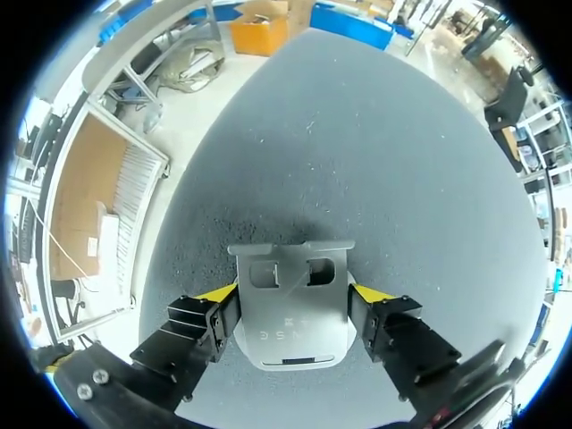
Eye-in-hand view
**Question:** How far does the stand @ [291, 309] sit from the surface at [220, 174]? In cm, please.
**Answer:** ~9.7 cm

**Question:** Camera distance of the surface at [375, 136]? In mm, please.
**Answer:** 129 mm or so.

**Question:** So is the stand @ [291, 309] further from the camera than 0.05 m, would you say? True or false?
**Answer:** True.

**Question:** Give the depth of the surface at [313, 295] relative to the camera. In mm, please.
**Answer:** I'd say 95 mm.

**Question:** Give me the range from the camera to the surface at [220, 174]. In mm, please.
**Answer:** The surface at [220, 174] sits about 119 mm away.

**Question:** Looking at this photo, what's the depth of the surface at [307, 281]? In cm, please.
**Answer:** Maybe 9.6 cm.

